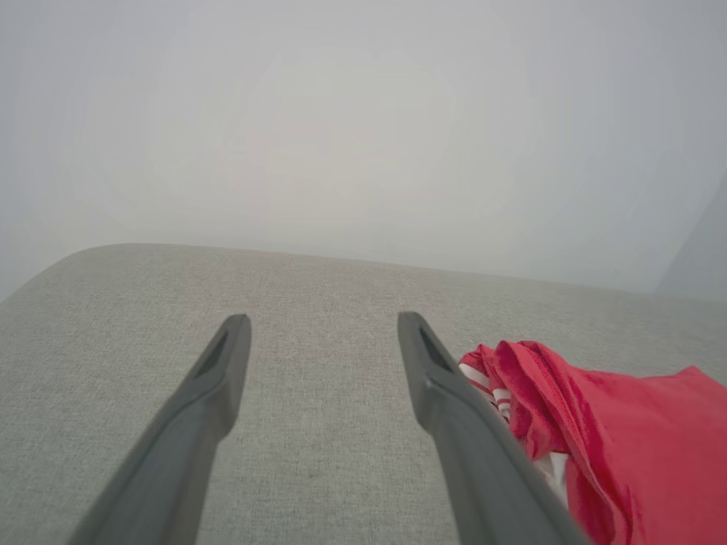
Between the spot at pixel (332, 399) and the spot at pixel (73, 175), the one more in the foreground is the spot at pixel (332, 399).
Relative to the camera, the spot at pixel (335, 408) sits at a depth of two hundred sixty-one millimetres.
The spot at pixel (225, 91) and the spot at pixel (391, 352) sit about four hundred thirty-nine millimetres from each other.
Measured from the camera, the farther of the spot at pixel (225, 91) and the spot at pixel (717, 169) is the spot at pixel (717, 169).
The photo places the spot at pixel (526, 400) at a depth of two hundred twenty-eight millimetres.
Seen from the camera, the spot at pixel (391, 352) lies at a depth of three hundred fifteen millimetres.
